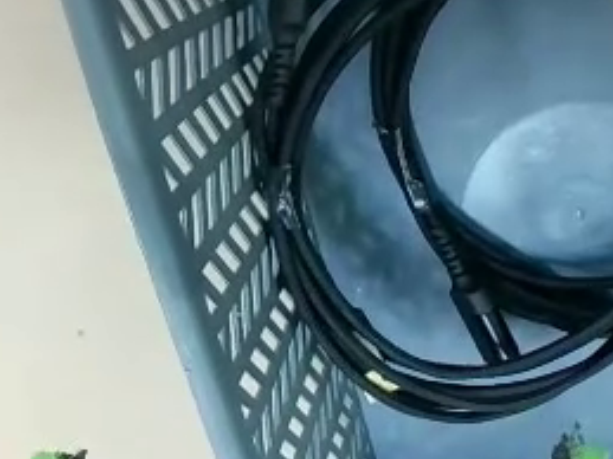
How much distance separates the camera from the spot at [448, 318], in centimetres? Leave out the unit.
33.6
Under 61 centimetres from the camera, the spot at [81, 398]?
yep
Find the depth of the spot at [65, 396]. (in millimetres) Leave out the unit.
394
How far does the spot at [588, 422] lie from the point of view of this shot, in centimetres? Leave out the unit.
35.0
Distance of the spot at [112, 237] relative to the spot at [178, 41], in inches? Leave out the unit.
5.9
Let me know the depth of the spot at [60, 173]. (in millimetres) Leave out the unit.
342
